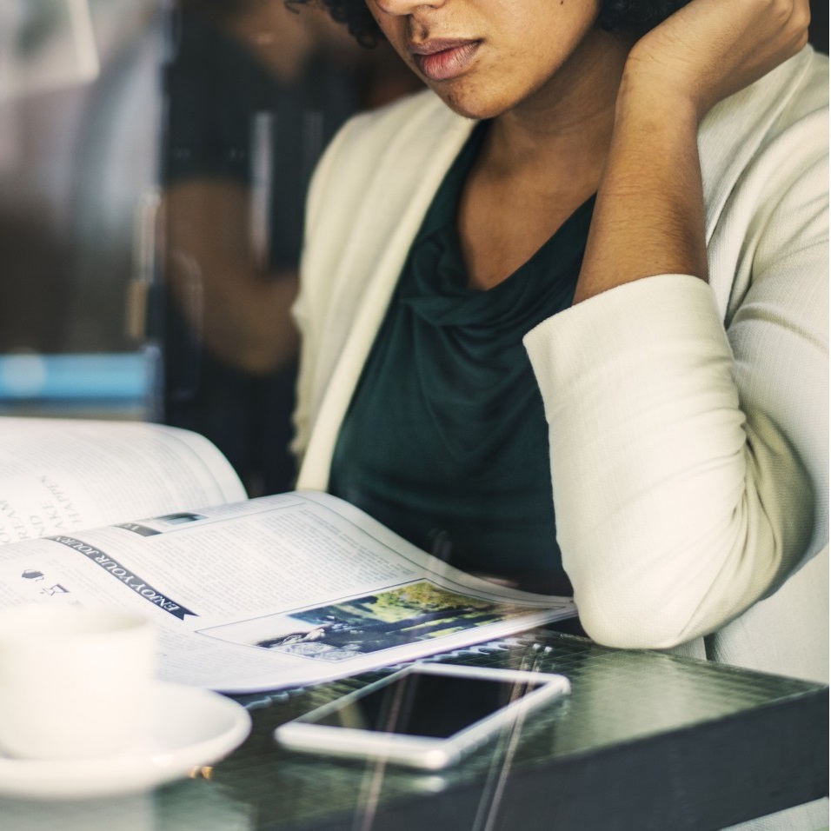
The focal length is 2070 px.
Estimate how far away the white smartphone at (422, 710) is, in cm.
95.7
